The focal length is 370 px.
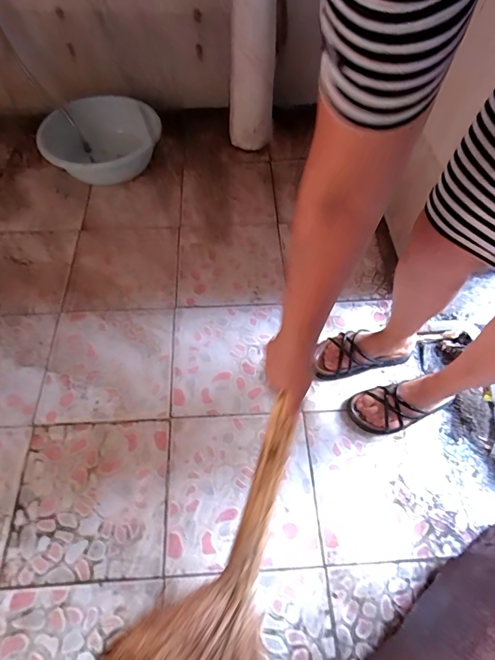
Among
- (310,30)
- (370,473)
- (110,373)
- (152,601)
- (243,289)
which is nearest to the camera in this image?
(152,601)

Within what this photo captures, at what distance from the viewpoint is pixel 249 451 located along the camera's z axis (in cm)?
79.7

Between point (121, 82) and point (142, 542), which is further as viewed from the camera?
point (121, 82)

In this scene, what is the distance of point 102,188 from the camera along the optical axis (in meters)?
1.200

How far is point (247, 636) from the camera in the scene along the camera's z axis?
591 mm

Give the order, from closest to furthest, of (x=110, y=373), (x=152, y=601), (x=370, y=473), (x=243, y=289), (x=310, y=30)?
1. (x=152, y=601)
2. (x=370, y=473)
3. (x=110, y=373)
4. (x=243, y=289)
5. (x=310, y=30)

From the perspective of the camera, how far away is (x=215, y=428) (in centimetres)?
81.9

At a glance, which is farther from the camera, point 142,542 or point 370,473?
point 370,473

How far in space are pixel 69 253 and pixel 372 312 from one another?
0.855 meters

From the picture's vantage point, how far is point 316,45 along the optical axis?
1.209m

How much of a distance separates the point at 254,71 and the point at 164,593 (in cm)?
129.9

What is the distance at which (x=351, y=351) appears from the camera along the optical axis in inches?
34.01

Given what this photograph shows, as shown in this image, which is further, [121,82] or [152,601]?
[121,82]

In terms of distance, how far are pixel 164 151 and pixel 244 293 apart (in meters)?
0.650

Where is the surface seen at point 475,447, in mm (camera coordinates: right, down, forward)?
(495, 254, 808)

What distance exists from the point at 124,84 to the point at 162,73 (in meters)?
0.133

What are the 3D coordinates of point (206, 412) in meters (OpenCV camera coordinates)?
(-0.093, 0.185, 0.841)

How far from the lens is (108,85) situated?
1259 mm

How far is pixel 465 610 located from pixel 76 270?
3.588 ft

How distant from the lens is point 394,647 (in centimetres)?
57.7

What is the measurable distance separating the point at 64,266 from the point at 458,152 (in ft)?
3.151

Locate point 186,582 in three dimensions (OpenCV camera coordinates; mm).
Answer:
(-110, 458, 678)

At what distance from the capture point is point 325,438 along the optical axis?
0.814m
